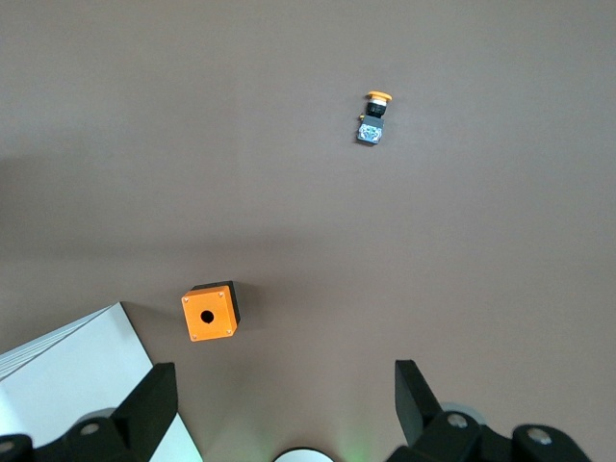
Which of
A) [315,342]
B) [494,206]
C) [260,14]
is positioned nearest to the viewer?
[260,14]

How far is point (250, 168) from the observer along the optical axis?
0.624 meters

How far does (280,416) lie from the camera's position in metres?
0.697

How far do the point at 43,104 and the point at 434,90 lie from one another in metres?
0.644

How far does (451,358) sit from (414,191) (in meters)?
0.312

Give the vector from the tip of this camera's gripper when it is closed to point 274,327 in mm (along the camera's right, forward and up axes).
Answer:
(-53, 505, -111)

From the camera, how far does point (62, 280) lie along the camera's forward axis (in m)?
0.662

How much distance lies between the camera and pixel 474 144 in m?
0.608

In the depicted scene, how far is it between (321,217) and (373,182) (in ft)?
0.342

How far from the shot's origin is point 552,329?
657 millimetres

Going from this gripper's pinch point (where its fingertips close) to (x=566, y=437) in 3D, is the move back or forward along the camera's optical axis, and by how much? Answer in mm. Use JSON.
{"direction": "back", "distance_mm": 67}

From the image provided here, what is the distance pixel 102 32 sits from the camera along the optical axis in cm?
59.3

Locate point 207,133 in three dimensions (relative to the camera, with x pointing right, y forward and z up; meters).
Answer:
(-0.170, 0.616, 0.165)

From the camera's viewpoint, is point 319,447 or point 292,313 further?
point 319,447

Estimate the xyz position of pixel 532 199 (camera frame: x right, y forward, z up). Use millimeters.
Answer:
(373, 621, 55)

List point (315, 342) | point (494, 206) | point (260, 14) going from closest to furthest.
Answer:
point (260, 14) → point (494, 206) → point (315, 342)

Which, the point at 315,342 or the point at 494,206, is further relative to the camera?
the point at 315,342

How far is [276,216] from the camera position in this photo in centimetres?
63.6

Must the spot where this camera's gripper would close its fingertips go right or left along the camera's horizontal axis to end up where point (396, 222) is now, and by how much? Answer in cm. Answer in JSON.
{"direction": "right", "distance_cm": 15.6}

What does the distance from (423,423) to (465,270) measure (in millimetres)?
578

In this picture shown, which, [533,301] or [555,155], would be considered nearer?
[555,155]

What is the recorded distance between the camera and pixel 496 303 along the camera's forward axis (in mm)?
652

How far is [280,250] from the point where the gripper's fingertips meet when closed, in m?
0.485

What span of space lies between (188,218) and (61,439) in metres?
0.562

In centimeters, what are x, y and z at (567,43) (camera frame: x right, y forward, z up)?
(40.3, 57.9, 29.6)

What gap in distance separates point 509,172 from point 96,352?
71.2 centimetres

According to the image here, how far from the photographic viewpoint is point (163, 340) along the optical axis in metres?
0.676
